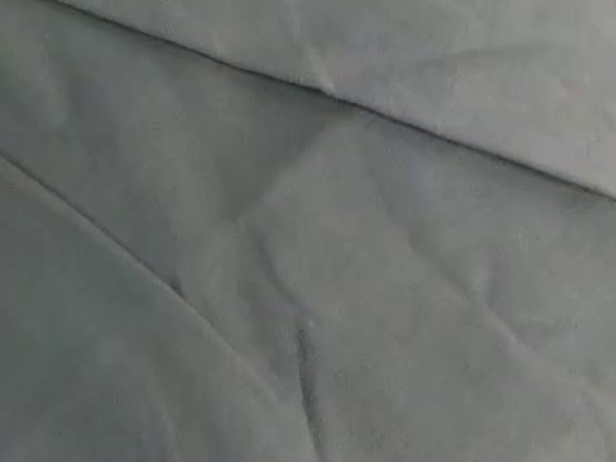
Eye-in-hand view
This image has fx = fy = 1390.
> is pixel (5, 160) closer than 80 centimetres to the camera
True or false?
True.
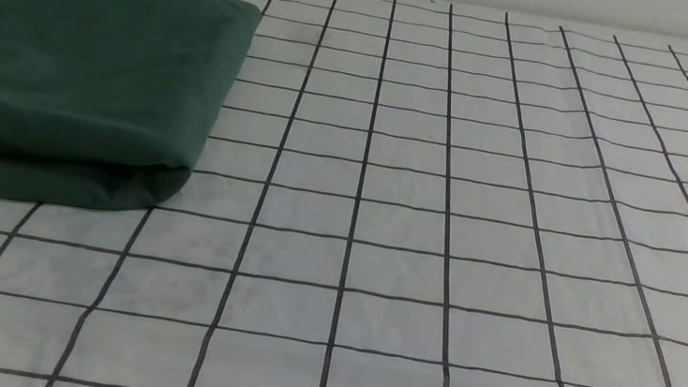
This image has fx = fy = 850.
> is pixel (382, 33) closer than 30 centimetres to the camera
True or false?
False.
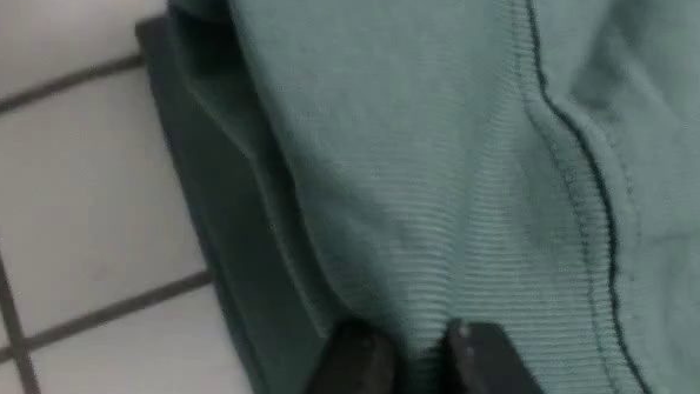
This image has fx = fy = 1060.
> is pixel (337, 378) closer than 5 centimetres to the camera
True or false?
False.
